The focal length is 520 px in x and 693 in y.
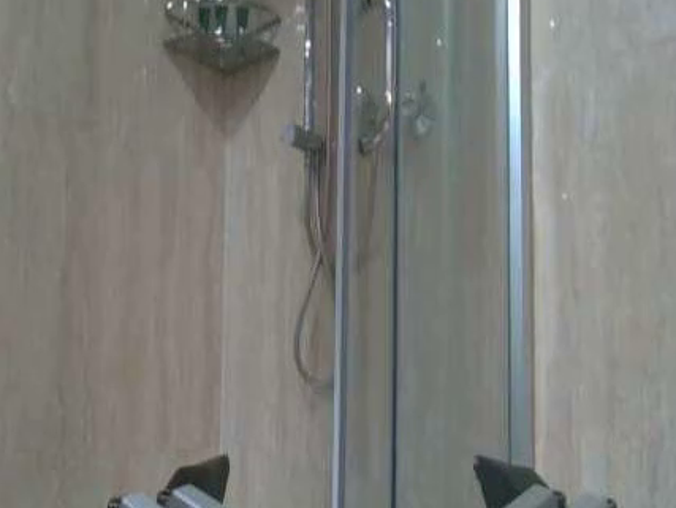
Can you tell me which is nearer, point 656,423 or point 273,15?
point 656,423

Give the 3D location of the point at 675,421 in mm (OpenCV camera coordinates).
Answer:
(492, 185, 752)

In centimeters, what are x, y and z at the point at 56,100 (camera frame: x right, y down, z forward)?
(-61.8, -25.1, 112.5)

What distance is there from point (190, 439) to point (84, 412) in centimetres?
28.0

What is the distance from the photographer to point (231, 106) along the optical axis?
1.419m

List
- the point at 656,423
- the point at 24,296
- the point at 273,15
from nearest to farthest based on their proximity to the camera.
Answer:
the point at 656,423 → the point at 24,296 → the point at 273,15

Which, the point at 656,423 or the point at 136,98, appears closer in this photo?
the point at 656,423

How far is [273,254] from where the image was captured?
1269 millimetres

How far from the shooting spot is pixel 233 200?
137.5cm

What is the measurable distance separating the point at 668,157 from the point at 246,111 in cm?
96.2

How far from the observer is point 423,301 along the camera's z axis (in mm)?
1024

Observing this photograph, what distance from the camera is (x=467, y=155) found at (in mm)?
986

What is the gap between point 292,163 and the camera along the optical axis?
1.259m

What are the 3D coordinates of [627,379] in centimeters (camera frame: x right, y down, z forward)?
(44.4, 14.5, 79.4)

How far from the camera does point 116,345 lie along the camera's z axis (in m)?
1.179

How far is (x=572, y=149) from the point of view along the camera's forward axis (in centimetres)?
87.3

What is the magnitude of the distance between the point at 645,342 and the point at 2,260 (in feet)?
3.822

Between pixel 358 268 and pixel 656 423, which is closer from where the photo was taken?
pixel 656 423

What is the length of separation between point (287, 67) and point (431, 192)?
1.574 feet

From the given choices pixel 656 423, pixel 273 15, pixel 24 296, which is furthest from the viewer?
pixel 273 15

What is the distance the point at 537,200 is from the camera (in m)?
0.899

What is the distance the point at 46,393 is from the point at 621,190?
1.122 metres

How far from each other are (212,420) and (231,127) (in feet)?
1.949
